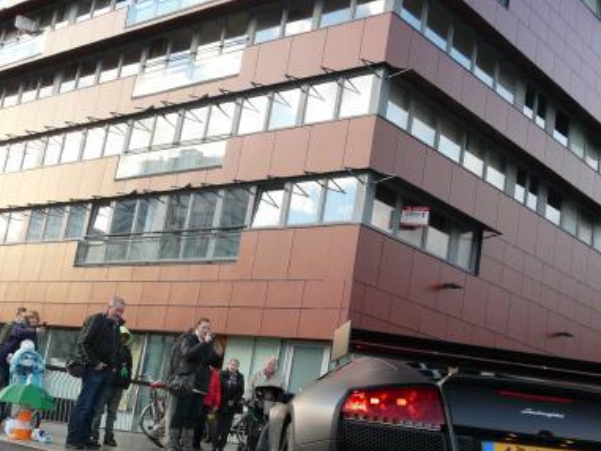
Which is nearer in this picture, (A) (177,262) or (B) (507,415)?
(B) (507,415)

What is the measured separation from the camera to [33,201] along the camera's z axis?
1159 inches

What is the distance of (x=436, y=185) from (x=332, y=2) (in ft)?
18.6

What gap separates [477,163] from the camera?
23.4m

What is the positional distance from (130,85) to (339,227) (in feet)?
35.7

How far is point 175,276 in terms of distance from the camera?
76.0 feet

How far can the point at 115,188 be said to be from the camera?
26.3 meters

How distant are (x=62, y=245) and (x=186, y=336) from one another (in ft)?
58.2

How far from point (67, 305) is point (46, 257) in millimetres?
2441

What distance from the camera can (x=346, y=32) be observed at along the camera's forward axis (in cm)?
2131

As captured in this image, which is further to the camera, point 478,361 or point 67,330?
point 67,330

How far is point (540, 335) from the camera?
24.9m

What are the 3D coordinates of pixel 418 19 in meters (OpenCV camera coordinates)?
(3.13, -5.40, 21.91)

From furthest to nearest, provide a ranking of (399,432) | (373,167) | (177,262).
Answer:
(177,262), (373,167), (399,432)

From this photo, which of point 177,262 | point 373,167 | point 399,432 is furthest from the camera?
point 177,262

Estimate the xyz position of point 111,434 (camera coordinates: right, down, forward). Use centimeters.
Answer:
(-254, 281, 1108)

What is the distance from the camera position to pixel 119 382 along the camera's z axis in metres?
11.2

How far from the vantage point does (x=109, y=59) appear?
95.2 ft

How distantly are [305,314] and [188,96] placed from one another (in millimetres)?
8538

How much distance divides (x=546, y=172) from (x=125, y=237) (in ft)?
43.4

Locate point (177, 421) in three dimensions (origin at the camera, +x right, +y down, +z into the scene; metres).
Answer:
(-1.65, 2.65, 11.05)

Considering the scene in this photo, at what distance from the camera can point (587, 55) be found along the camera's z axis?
1100 inches

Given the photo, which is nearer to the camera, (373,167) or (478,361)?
(478,361)
